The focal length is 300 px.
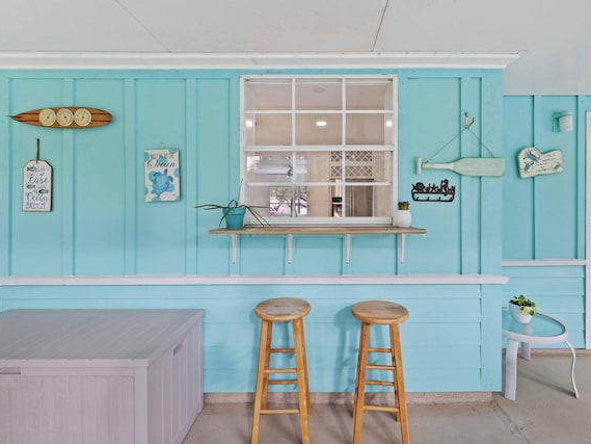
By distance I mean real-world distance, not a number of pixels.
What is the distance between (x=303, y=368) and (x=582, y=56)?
9.10ft

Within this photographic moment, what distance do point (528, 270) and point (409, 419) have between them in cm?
185

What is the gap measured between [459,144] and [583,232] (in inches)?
69.0

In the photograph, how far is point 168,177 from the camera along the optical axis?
2.08 metres

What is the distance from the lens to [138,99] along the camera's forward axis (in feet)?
6.89

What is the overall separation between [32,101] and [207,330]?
2.01 meters

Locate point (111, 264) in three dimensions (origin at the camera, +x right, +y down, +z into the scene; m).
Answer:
(-1.29, 0.30, 2.10)

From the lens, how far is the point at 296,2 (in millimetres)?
1525

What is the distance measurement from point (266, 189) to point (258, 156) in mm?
266

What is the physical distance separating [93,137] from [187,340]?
5.02 feet

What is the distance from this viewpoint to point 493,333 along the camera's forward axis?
6.92 ft

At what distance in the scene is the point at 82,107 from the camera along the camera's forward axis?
2.06 m

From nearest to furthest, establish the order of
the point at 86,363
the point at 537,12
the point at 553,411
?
the point at 86,363 < the point at 537,12 < the point at 553,411

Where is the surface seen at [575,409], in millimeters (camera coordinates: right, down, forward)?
(1888, 1259, 2036)

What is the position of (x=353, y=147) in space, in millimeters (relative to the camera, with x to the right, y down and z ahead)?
(409, -526, 2119)

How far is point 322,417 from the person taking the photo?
77.0 inches

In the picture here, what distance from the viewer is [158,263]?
2.10 meters

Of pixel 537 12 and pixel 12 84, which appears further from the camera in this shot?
pixel 12 84

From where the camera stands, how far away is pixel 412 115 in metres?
2.12

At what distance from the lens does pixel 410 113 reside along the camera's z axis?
6.96ft

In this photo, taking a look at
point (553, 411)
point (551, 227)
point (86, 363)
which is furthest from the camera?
point (551, 227)

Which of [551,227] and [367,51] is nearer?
[367,51]

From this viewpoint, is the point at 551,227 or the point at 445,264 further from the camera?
the point at 551,227
